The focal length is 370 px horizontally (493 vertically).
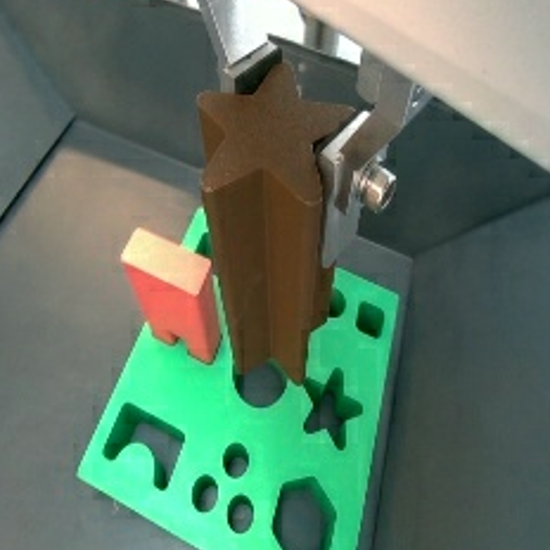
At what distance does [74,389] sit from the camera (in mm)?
381

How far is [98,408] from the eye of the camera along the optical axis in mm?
375

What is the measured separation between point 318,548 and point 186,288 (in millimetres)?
218

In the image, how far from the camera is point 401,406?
0.377 metres

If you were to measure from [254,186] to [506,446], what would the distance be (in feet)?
0.939

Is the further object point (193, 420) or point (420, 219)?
point (420, 219)

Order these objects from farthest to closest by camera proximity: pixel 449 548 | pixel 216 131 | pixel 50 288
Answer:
pixel 50 288, pixel 449 548, pixel 216 131

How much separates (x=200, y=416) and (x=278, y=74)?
0.248m

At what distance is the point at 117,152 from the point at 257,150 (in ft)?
1.486

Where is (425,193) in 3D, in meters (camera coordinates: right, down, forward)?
(0.169, -0.069, 0.412)

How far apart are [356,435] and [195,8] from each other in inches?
14.61

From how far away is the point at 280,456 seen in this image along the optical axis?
0.318m

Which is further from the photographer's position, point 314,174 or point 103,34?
point 103,34

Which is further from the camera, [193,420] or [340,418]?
[340,418]

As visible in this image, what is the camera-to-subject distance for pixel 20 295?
1.375 feet

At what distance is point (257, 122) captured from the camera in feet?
0.421

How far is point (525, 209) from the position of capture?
14.74 inches

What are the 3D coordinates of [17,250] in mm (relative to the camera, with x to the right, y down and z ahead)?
(-310, -23, 442)

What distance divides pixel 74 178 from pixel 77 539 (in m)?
0.328

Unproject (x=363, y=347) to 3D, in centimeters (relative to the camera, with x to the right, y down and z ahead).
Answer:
(8.7, 5.3, 36.1)

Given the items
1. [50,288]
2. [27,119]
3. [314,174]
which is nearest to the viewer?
[314,174]

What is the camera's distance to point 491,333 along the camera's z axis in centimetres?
34.2

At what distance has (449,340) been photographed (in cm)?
37.2
